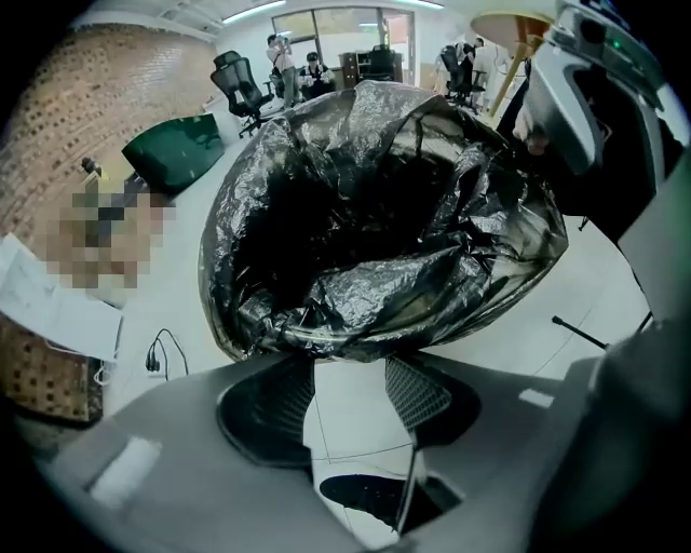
distance camera to the surface at (354,417): 263 mm.
the surface at (471,336) distance to camera: 315 mm.
the surface at (205,326) minus the surface at (325,385) depth: 92 mm.
the surface at (327,399) camera depth: 287 mm.
Euclidean distance the surface at (363,390) to the surface at (327,399): 77 mm.
measured depth of the surface at (363,390): 289 mm.
the surface at (218,181) z distance from camera: 945 mm.
